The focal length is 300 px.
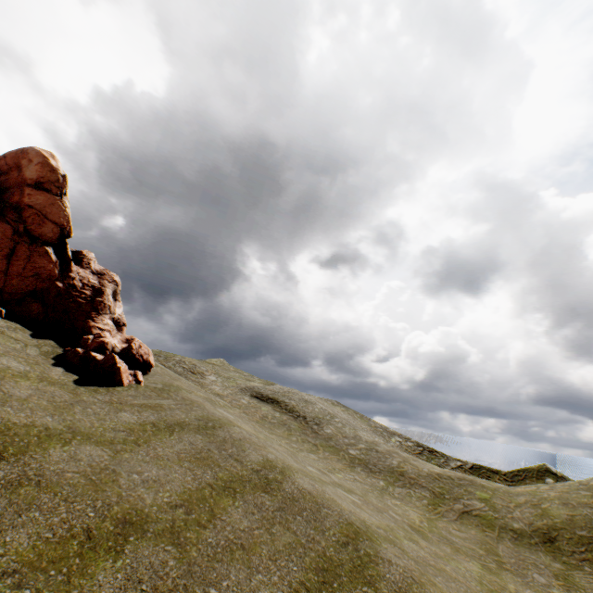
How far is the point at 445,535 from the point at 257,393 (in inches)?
946

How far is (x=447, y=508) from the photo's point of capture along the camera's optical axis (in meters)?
19.6

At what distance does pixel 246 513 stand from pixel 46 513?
4.16m

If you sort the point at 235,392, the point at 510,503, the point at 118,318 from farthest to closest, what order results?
the point at 235,392
the point at 510,503
the point at 118,318

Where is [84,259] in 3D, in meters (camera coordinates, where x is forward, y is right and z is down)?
(16.58, -11.84, -2.05)

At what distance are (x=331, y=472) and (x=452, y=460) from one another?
3372 cm

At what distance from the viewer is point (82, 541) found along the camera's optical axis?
207 inches

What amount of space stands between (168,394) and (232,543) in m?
7.29

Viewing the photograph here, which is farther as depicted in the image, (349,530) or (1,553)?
(349,530)

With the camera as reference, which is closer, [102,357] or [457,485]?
[102,357]

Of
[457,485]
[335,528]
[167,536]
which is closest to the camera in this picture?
[167,536]

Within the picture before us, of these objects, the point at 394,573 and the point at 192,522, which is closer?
the point at 192,522

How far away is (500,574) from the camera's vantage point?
13.2m

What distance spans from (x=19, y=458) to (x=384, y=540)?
962 centimetres

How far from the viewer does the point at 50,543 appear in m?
5.03

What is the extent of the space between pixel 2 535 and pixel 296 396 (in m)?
33.4

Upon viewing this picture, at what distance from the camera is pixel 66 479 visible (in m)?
6.24

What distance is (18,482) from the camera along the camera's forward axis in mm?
5738

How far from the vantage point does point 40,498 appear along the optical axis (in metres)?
5.62

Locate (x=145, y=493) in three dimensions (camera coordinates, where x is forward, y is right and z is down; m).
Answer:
(6.84, -3.49, 4.54)

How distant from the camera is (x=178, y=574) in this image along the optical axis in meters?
5.39

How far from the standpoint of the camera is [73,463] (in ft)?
22.1

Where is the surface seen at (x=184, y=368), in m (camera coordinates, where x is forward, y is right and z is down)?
(38.31, -14.43, 9.28)
